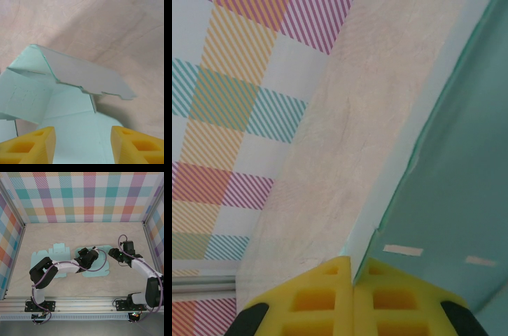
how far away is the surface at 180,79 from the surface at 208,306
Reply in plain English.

About 52.4 cm.

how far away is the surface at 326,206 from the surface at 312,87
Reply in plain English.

About 22.4 cm.

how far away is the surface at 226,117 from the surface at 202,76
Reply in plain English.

About 7.1 cm.

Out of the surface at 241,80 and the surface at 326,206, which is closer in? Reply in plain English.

It's the surface at 326,206.

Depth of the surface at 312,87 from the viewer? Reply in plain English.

Somewhere near 46.7 cm.

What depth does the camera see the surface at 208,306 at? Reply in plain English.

It's about 65.4 cm away.

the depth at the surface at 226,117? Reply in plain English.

I'd say 45.7 cm.

